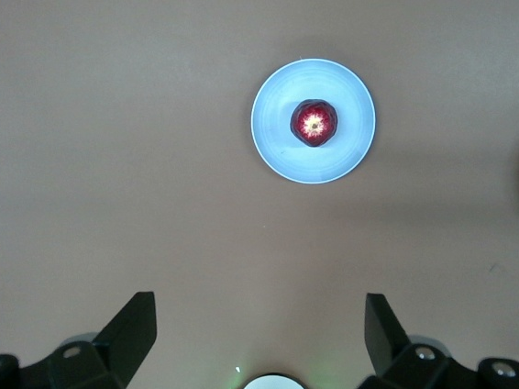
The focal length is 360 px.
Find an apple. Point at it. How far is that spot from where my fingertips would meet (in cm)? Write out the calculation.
Where the fingertips would meet: at (260, 314), depth ≈ 16.4 cm
Apple: at (313, 121), depth ≈ 51.4 cm
Ahead = object depth - fingertip depth = 51.4 - 16.4 = 35.0 cm
Right of the fingertips ≈ 5.4 cm
Down from the fingertips ≈ -14.7 cm
Total distance = sqrt(ahead^2 + right^2 + down^2) = sqrt(35.0^2 + 5.4^2 + (-14.7)^2) = 38.3 cm
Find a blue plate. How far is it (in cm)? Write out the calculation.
Location: (309, 79)
Edge pixels: (251, 121), (375, 121)
Span in the image = 375 - 251 = 124 px
True span ≈ 20.0 cm
Depth = focal length * true span / span in the image = 360 * 20.0 / 124 = 58.1 cm
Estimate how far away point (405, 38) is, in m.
0.56
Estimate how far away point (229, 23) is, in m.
0.57
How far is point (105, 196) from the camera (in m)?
0.65
